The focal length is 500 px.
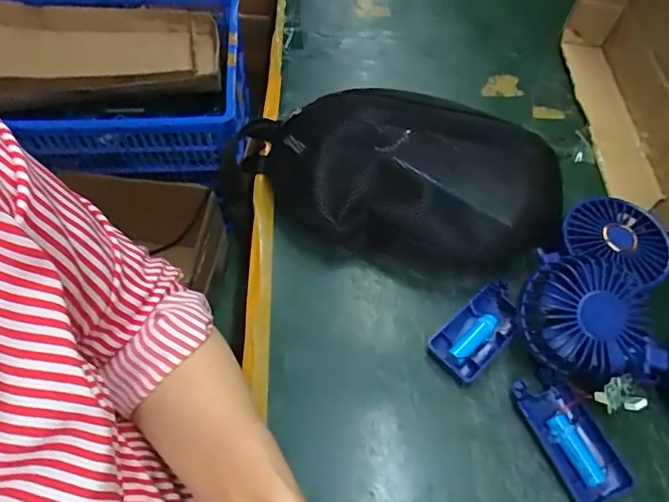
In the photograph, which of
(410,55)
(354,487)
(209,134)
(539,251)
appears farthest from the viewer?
(209,134)

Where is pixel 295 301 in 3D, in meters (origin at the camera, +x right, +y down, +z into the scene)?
(-0.034, 0.044, 0.432)

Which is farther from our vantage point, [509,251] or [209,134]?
[209,134]

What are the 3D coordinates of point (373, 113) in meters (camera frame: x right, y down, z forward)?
(0.035, -0.123, 0.445)

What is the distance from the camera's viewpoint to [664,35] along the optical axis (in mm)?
535

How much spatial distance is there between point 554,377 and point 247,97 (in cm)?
112.2

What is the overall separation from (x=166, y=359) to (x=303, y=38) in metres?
0.416

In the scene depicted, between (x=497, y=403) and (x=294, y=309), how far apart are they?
181mm

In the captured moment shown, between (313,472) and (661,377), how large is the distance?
27.3 cm

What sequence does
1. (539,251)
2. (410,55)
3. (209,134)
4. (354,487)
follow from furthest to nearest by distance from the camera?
1. (209,134)
2. (410,55)
3. (539,251)
4. (354,487)

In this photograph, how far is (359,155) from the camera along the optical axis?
0.452 metres

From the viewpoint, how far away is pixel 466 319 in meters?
0.408

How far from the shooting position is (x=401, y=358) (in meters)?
0.399

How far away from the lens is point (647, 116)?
21.07 inches

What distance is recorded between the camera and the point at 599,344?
1.152ft

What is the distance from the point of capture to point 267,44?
1.234 m

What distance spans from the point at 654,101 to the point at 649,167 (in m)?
0.070

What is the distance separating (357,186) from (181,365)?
8.35 inches

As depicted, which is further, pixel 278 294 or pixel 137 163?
pixel 137 163

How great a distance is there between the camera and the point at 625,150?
0.524 m

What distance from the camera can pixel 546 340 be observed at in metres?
0.358

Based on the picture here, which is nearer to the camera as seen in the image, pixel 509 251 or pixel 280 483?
pixel 280 483

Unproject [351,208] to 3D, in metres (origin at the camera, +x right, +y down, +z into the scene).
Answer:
(0.015, -0.037, 0.434)
